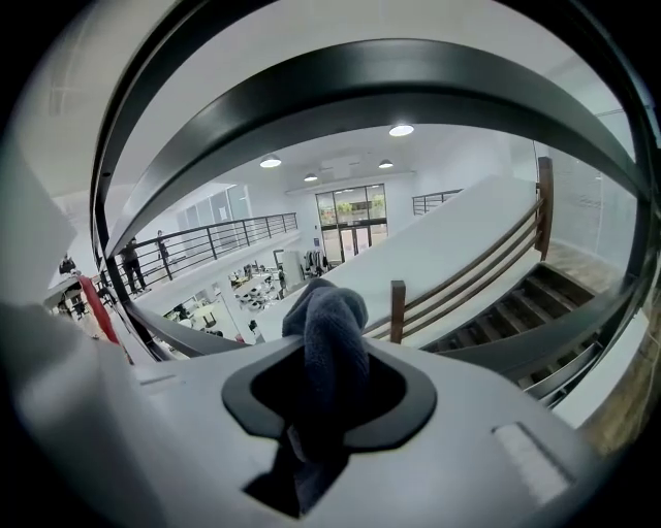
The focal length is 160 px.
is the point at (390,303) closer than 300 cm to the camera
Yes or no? yes
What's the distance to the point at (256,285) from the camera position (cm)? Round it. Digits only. 491
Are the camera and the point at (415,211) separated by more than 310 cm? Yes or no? yes
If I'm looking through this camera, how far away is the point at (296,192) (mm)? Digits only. 7215
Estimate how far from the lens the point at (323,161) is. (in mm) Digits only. 5163
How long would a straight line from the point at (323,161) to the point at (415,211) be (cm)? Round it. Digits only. 455
